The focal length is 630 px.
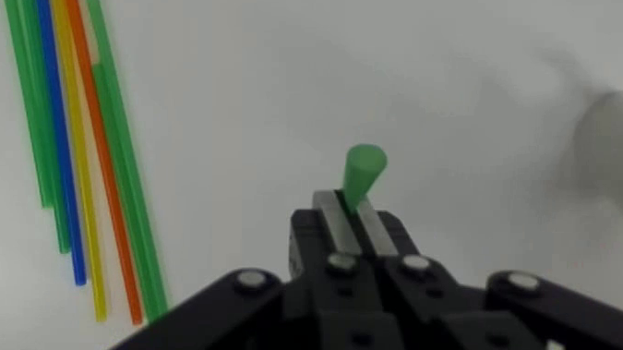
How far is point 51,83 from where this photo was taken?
15.66 inches

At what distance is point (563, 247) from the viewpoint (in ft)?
1.478

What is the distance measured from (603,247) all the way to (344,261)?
14.66 inches

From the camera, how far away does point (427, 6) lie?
39.8 cm

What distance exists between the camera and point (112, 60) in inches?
15.60

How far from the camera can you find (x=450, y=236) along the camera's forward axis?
445mm

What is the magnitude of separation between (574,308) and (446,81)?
1.000ft

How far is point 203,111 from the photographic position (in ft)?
1.347

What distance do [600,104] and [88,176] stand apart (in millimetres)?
330

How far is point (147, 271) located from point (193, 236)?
0.043m

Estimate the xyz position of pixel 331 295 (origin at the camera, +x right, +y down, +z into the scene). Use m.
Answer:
(0.003, 0.022, 0.119)

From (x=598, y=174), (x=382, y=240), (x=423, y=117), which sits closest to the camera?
(x=382, y=240)

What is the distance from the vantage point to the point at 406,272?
13.0 cm

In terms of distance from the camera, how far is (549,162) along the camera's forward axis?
1.417 ft

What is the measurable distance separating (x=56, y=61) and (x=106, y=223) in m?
0.118

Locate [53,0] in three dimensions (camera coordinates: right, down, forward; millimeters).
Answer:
(-165, -112, 382)

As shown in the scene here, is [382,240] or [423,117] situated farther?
[423,117]

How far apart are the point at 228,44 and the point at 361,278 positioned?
298mm

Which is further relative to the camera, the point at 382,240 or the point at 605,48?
the point at 605,48

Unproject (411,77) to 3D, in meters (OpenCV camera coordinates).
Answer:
(0.061, -0.062, 0.411)

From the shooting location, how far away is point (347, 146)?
423 millimetres

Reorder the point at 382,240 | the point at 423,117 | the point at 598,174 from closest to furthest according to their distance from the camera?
the point at 382,240
the point at 598,174
the point at 423,117

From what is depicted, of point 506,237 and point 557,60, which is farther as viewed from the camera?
point 506,237
